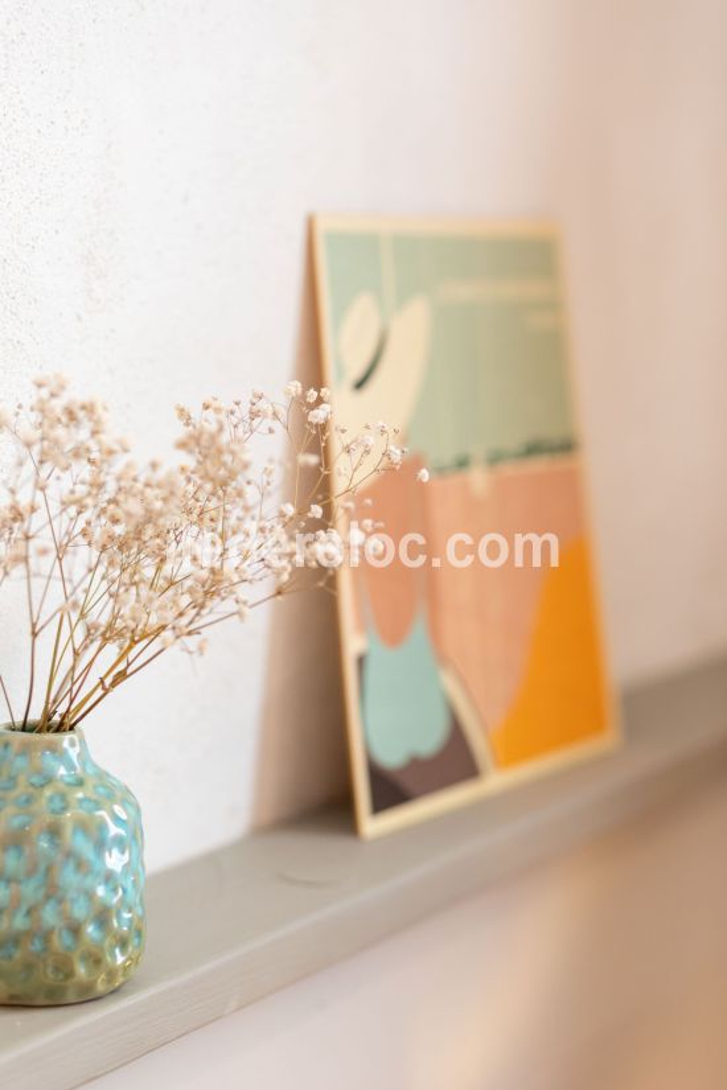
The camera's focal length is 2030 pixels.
Estimate how far from the lens the framed art print is. No need to be exact.
Answer:
1052 mm
real length of the framed art print? No need to be exact.
Answer:
295 mm
